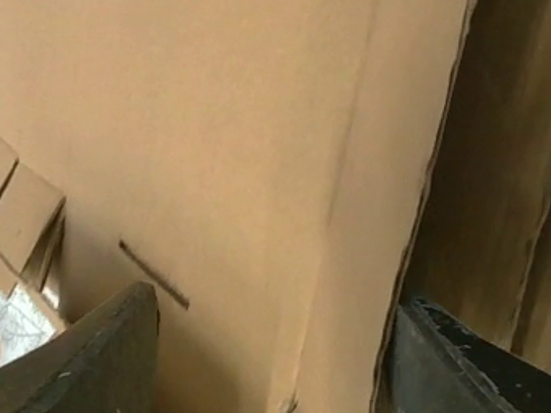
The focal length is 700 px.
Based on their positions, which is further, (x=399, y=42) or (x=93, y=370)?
(x=399, y=42)

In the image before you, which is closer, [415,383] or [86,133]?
[415,383]

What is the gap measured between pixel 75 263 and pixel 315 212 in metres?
0.17

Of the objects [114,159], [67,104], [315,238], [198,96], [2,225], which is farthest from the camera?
[2,225]

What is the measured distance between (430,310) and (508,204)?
4.0 centimetres

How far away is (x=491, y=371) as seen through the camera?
9.2 cm

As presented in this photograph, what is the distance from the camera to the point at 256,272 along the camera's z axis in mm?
220

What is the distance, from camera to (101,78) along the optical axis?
294mm

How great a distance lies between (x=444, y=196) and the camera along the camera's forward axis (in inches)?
6.19

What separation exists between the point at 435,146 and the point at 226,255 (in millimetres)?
109

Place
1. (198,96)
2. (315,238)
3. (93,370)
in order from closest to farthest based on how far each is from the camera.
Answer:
(93,370) → (315,238) → (198,96)

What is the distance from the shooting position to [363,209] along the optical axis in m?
0.16

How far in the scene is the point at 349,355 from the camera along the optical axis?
0.523 feet

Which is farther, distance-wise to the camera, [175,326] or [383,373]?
[175,326]

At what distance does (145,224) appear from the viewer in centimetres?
27.3

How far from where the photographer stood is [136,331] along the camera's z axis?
126 millimetres

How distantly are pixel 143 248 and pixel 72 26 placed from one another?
0.11 m

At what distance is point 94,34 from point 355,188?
0.570ft

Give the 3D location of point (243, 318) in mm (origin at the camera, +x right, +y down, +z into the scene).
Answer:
(-10, 36, 227)

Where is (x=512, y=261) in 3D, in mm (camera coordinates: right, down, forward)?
(50, 12, 148)

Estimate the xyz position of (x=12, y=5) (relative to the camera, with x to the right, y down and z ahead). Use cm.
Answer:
(-13.8, -10.6, 36.6)

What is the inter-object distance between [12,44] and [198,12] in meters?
0.18

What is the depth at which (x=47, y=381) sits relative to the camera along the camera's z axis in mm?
89
